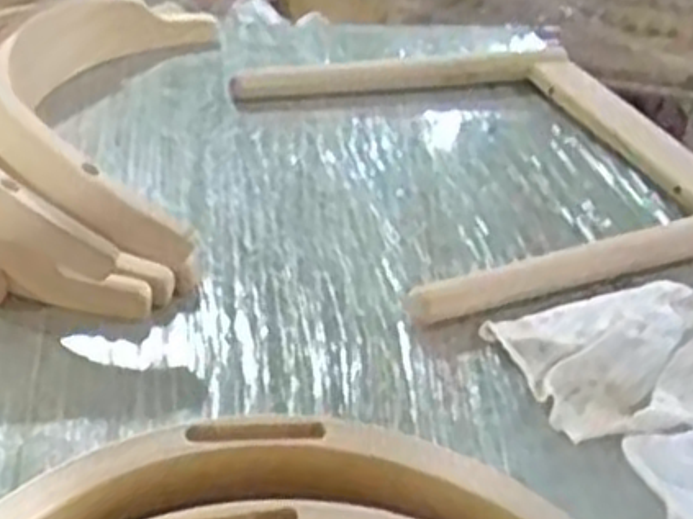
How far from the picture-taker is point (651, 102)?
285.5 centimetres

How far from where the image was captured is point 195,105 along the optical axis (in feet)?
3.84

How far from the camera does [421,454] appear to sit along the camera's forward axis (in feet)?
2.21

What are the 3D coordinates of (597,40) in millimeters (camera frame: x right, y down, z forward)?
(629, -555, 2797)

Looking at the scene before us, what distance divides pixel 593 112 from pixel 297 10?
135.3cm

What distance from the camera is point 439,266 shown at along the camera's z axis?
995mm

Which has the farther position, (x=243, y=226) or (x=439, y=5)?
(x=439, y=5)

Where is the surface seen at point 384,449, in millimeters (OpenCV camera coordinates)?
(23, 118, 670)

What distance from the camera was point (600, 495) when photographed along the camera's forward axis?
813 millimetres

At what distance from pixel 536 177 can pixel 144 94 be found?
17.08 inches

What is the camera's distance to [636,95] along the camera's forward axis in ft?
9.40

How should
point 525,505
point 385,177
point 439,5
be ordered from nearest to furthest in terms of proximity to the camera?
point 525,505 → point 385,177 → point 439,5

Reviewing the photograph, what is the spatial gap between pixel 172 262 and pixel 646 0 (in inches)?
84.85

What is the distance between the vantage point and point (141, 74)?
1213 mm

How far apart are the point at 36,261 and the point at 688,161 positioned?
692mm

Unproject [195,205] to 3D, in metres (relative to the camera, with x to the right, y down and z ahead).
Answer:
(-0.144, -0.052, 1.017)

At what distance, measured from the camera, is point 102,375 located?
80.5 centimetres

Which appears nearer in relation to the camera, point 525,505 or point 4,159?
point 525,505

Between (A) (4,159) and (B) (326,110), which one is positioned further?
(B) (326,110)

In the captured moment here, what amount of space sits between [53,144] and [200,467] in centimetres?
32.1

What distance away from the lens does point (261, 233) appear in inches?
39.20

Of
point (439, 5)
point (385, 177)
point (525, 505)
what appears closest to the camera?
point (525, 505)

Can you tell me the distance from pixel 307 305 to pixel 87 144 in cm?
32.3
